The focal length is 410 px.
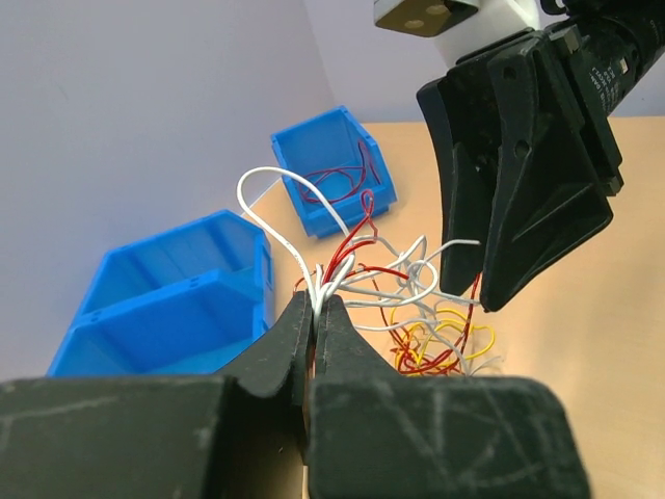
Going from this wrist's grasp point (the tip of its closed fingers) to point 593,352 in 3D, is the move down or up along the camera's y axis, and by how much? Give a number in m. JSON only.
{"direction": "down", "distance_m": 0.079}

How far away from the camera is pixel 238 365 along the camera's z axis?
0.269ft

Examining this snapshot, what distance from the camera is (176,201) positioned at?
2.294ft

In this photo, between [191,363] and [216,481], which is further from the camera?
[191,363]

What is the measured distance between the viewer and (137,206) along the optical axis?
2.121 feet

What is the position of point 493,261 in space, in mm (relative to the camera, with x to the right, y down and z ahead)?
(77, 3, 198)

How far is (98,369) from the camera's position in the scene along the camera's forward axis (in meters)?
0.50

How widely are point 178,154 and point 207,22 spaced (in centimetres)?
23.1

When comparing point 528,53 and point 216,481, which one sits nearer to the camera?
point 216,481

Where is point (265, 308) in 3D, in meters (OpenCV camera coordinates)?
(-0.088, 0.066, 0.509)

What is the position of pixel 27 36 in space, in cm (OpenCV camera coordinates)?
(-38.0, -26.9, 49.7)

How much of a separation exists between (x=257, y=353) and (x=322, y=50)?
0.95 meters

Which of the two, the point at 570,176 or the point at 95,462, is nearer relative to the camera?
the point at 95,462

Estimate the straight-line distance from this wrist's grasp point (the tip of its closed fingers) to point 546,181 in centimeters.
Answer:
13.0

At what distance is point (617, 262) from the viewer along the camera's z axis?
1.513 ft

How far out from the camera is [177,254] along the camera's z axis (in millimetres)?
626

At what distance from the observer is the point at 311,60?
903 millimetres

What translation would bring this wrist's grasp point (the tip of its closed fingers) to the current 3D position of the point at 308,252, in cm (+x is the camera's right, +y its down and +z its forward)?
(-3.8, -2.1, 49.9)

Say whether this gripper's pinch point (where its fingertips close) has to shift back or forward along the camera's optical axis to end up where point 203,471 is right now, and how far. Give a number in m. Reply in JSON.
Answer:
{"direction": "back", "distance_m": 0.116}

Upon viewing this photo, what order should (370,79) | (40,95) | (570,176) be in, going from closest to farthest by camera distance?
(570,176), (40,95), (370,79)

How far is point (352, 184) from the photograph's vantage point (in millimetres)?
751

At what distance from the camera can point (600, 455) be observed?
330mm

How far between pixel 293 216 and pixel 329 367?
67.2cm

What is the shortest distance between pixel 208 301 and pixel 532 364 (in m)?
0.37

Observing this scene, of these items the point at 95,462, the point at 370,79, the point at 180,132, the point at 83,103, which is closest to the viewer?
the point at 95,462

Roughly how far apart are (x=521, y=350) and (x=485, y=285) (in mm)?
261

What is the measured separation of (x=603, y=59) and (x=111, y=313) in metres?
0.53
